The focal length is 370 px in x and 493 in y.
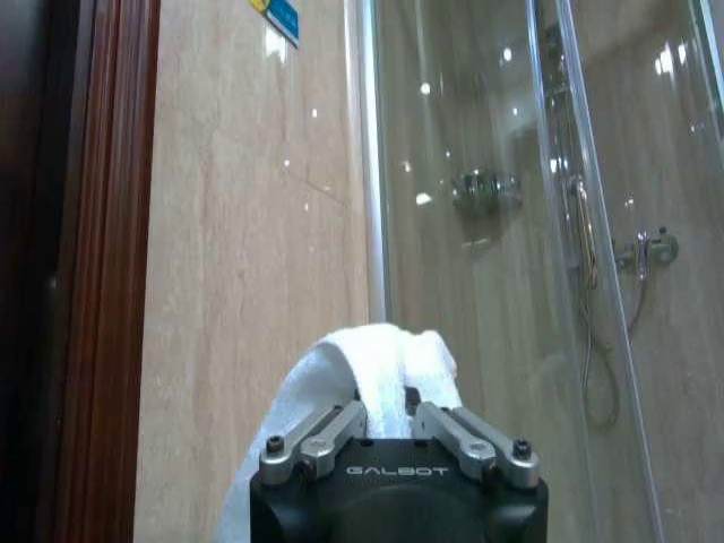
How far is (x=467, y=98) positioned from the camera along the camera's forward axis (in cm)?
75.9

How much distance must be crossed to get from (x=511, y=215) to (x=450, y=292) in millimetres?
155

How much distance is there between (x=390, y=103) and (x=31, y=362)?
0.730 m

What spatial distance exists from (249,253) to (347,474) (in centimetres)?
44.9

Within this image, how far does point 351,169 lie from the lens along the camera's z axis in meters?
0.789

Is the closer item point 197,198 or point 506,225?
point 197,198

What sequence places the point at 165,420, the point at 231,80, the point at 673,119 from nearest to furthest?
the point at 165,420 < the point at 231,80 < the point at 673,119

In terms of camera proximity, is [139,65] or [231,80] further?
[231,80]

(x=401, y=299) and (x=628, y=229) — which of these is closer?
(x=401, y=299)

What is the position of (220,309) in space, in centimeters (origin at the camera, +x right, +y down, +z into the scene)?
(-18.8, 3.1, 47.9)

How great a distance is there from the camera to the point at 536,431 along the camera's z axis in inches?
23.75

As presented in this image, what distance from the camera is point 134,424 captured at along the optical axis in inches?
14.18

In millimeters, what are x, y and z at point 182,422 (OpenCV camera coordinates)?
(-207, 123, 417)

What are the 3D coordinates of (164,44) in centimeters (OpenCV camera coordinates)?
(-25.1, -22.0, 46.0)

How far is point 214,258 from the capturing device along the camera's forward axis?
48.2 cm

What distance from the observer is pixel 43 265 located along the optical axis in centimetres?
38.1

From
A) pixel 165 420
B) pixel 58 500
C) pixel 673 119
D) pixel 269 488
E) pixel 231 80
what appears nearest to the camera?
pixel 269 488

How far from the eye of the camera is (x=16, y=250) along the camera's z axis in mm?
373

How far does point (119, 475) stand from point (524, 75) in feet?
2.515

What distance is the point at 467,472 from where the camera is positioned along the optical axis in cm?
11.7

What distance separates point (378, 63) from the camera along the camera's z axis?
0.894 meters

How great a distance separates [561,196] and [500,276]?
14.5cm

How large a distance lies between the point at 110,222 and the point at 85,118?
9.0cm
